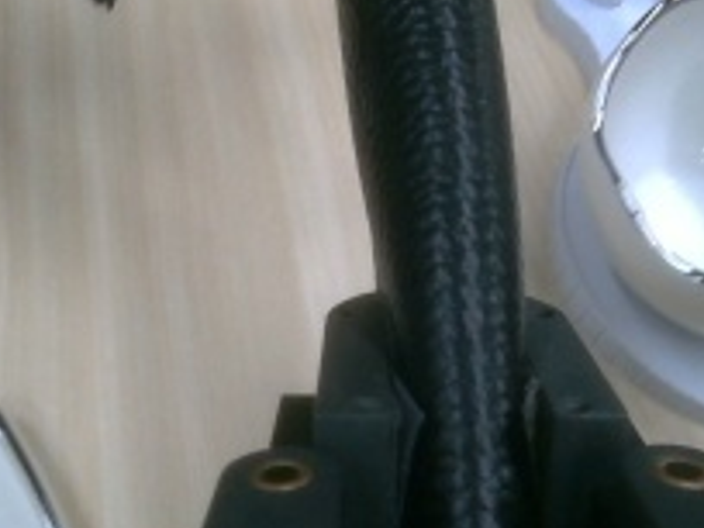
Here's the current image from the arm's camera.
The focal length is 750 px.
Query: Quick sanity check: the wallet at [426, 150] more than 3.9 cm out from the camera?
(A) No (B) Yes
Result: B
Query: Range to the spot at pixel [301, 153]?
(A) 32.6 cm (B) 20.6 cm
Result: A
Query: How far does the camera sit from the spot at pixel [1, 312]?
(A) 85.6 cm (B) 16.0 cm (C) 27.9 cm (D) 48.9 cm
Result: C
